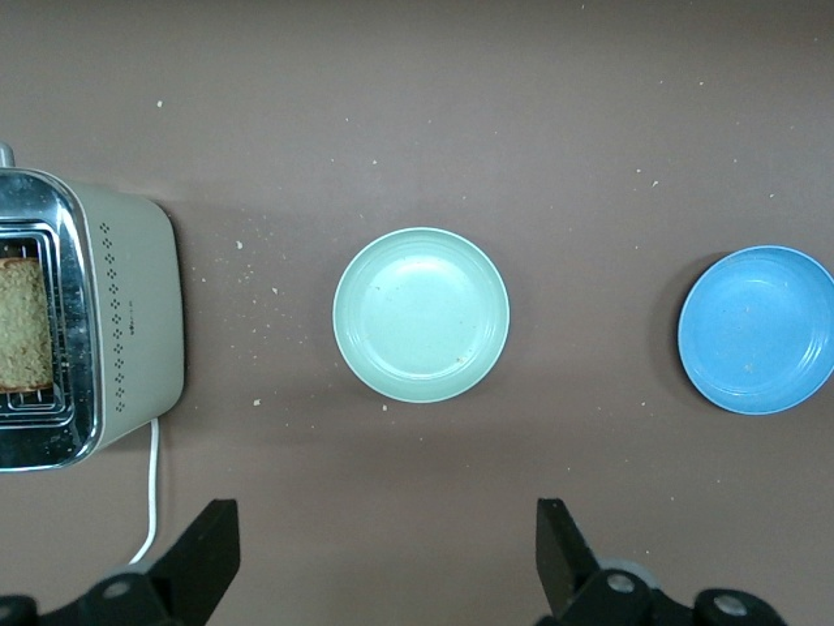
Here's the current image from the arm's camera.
Tool tip moves 19 inches along its heading. Still short of the bread slice near [24, 316] afterwards?
=> nope
How far forward is the silver pop-up toaster near [99, 241], measured from the fingertips along where the gripper points (inches)?
=> 10.5 inches
Sideways adjustment for the bread slice near [24, 316] (inches)?
=> left by 12.0 inches
How much should the hand move in the plane at right angles to the fingers to point right at the silver pop-up toaster near [99, 241] (inches)?
=> left by 10.3 inches, then up by 4.1 inches
Give the up/down error between the gripper's forward axis and the bread slice near [24, 316], measured in the wrist camera view. Report lengths in inches.
=> up by 1.7 inches
